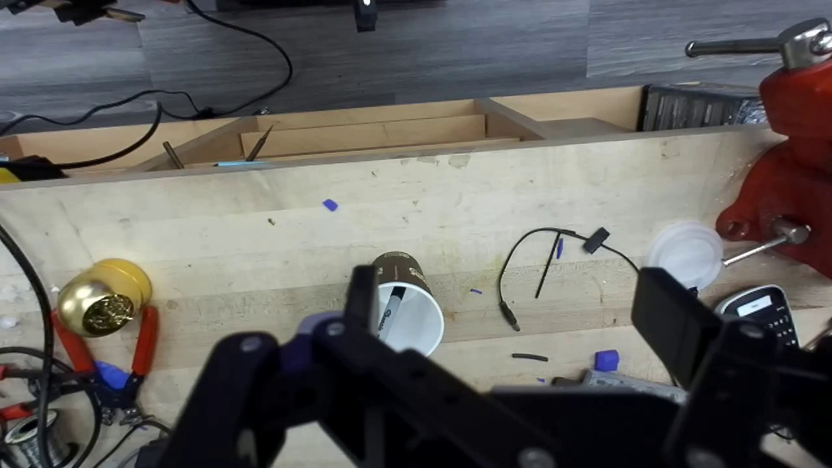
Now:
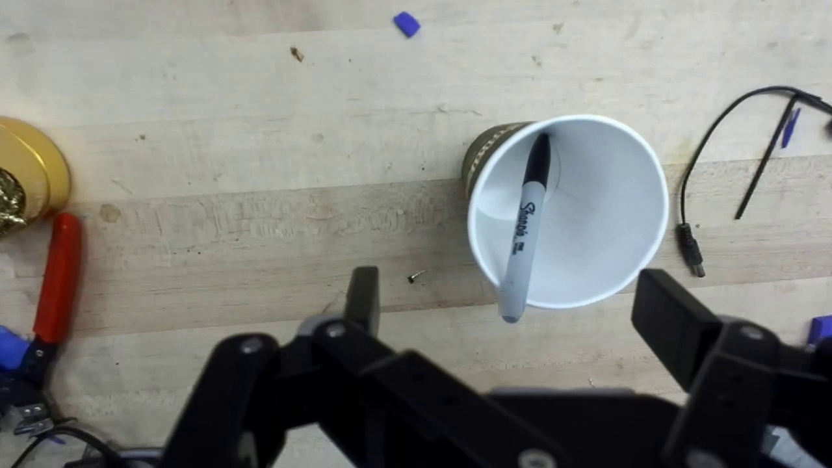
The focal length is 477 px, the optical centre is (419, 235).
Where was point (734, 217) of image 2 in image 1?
[535, 296]
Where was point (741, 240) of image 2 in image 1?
[541, 309]
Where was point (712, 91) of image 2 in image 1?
[510, 230]
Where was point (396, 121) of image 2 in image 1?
[328, 252]
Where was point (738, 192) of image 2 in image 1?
[534, 283]
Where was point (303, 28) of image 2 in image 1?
[274, 208]
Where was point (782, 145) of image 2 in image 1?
[557, 257]
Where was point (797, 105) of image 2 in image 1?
[561, 236]
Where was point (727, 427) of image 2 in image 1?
on the gripper
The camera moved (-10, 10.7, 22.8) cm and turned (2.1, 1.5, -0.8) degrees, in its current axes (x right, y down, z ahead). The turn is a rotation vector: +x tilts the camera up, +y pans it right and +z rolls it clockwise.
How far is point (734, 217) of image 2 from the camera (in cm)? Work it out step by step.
Same point in image 1: (535, 296)
Lens distortion: small
Without the rotation = (535, 296) rotated by (-2.1, -1.5, 0.8) degrees = (521, 315)
Parallax in x = 521 - 734 = -213 px
Pixels from centre = 521 - 419 = 102 px
Depth = (focal length · move right - pixels from centre · move ahead) / parallax = (477 · (-10) - 102 · 22.8) / (-213) = (-4770 - 2325.6) / (-213) = -7095.6 / (-213) = 33.3 cm
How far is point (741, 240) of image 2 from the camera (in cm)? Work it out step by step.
Same point in image 1: (541, 309)
Lens distortion: small
Without the rotation = (541, 309) rotated by (-2.1, -1.5, 0.8) degrees = (527, 328)
Parallax in x = 527 - 741 = -214 px
Pixels from centre = 527 - 419 = 108 px
Depth = (focal length · move right - pixels from centre · move ahead) / parallax = (477 · (-10) - 108 · 22.8) / (-214) = (-4770 - 2462.4) / (-214) = -7232.4 / (-214) = 33.8 cm
